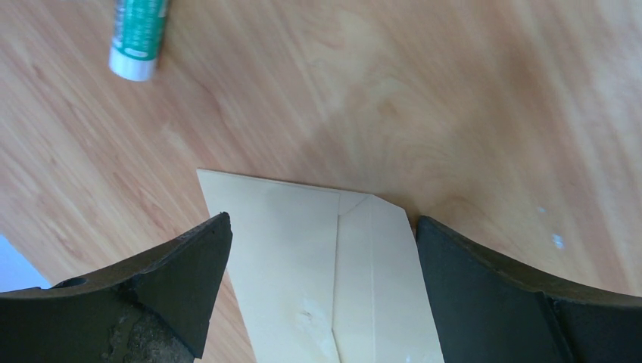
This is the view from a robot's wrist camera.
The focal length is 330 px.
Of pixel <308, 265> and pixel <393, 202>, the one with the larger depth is pixel <308, 265>.
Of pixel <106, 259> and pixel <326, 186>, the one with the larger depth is pixel <106, 259>.
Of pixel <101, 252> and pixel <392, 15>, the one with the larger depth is pixel <101, 252>.
